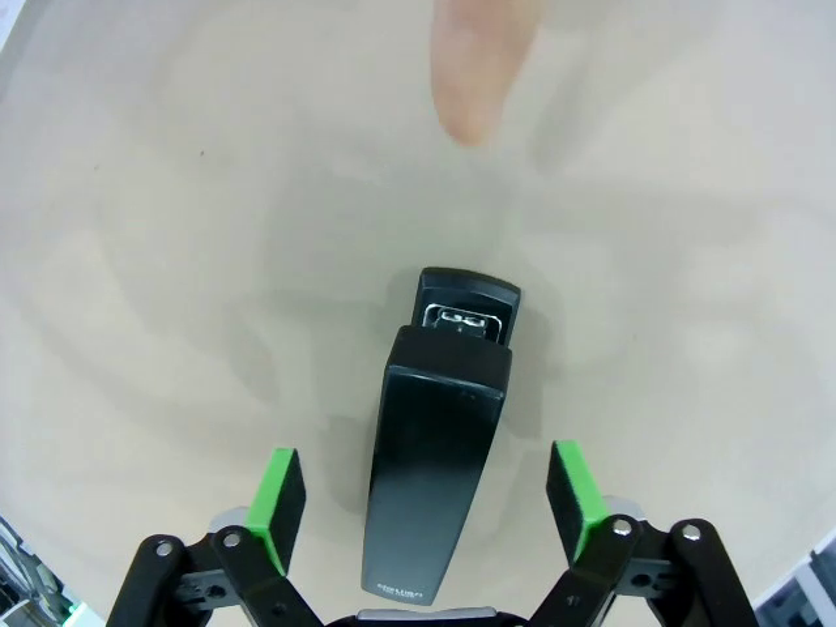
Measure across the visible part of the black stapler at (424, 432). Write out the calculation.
Actual size: about 2.7 cm
Edge pixels: (377, 419), (487, 451)
Size in pixels = sqrt((487 - 377)^2 + (451 - 419)^2) = 115 px
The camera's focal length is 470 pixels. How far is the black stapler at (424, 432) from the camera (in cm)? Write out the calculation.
Distance from the camera = focal length * actual size / size in pixels = 470 * 2.7 / 115 = 11.0 cm
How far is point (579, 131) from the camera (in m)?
0.131
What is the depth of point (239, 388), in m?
0.177
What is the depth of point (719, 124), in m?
0.122
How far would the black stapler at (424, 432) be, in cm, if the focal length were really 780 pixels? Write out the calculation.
Distance from the camera = focal length * actual size / size in pixels = 780 * 2.7 / 115 = 18.3 cm
